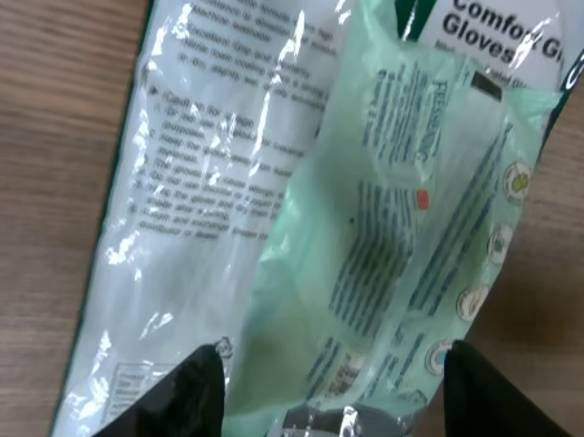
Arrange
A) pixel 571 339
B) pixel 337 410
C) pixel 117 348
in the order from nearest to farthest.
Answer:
1. pixel 117 348
2. pixel 337 410
3. pixel 571 339

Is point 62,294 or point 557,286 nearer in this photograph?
point 62,294

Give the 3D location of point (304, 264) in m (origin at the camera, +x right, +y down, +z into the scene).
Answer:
(0.004, 0.013, 0.117)

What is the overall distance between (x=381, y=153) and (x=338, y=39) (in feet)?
0.131

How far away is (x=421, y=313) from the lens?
0.117 metres

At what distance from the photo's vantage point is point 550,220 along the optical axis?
16.2 cm

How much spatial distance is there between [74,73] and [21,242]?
0.172 feet

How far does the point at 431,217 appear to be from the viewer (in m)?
0.110

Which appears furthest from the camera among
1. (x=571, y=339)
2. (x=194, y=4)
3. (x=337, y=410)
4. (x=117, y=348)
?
(x=571, y=339)

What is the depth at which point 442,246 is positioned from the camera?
11.3 centimetres

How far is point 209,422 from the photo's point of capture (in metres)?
0.089

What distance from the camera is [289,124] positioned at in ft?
0.399

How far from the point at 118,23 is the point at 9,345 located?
0.105 metres

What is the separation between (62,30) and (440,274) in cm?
12.2

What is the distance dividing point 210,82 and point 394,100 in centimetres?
5.0

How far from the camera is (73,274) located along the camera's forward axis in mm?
137

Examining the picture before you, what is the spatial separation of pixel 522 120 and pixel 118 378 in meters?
0.145

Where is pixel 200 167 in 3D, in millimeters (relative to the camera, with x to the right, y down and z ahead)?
(-25, -14, 121)

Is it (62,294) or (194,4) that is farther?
(62,294)

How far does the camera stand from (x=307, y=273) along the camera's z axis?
0.378 feet

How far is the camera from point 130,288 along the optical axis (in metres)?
0.127

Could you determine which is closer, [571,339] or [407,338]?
[407,338]

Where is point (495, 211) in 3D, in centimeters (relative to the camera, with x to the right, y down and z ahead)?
(5.8, -0.2, 11.5)
